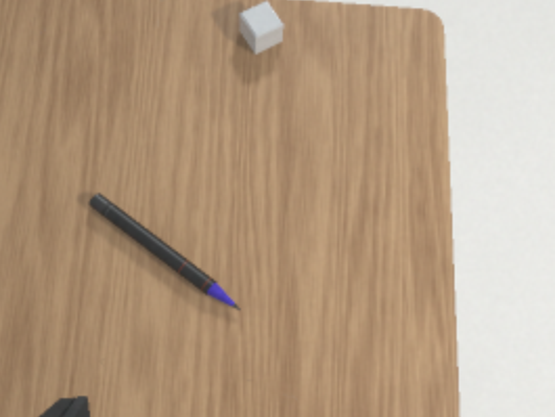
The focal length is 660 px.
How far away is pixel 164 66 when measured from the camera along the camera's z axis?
47.2 centimetres

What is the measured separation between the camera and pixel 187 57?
0.474 metres

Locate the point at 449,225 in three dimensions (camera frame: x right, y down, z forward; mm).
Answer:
(117, 12, 439)

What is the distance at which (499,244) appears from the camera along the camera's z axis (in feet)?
1.432

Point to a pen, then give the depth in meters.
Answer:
(160, 248), 0.417 meters

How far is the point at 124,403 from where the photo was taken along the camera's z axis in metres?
0.395

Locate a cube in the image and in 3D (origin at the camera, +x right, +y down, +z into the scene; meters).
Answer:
(260, 28), at (-0.011, -0.122, 0.459)

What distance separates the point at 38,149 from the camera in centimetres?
44.7

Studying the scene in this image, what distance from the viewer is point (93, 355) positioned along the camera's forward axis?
40.4 cm

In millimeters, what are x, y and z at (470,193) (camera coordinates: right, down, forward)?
(134, -9, 448)

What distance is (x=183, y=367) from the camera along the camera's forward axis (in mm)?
403

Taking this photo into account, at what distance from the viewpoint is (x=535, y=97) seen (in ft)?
1.558
